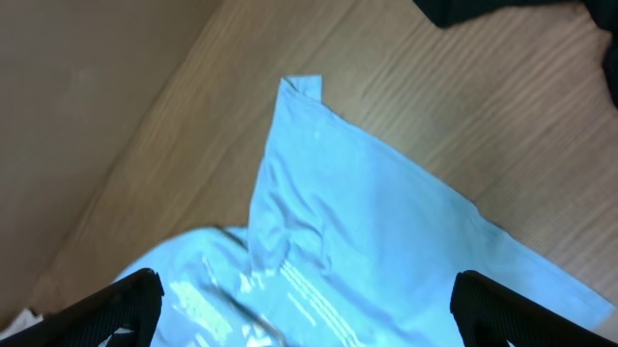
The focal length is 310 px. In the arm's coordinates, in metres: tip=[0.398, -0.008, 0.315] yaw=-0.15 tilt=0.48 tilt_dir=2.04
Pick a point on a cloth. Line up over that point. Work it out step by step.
Cloth: at (338, 269)
Spot straight below the gripper: (379, 188)
Gap right in the image ~ -0.052 m
Gap up in the image ~ -0.112 m
Image right, in the arm's axes = (cos(yaw), sin(yaw)) = (cos(-0.15), sin(-0.15)) = (0.989, -0.149)
Image up, in the arm's axes = (-sin(yaw), cos(yaw)) = (0.149, 0.989)
Move = gap right * image right + gap up * image up = -0.052 * (0.989, -0.149) + (-0.112) * (0.149, 0.989) = (-0.068, -0.103) m
Target = tip + move = (0.398, -0.008) + (-0.068, -0.103) = (0.330, -0.111) m
Distance to move = sqrt((-0.068)**2 + (-0.103)**2) = 0.123 m
Already lined up (within 0.02 m)? 0.123 >= 0.02, so no
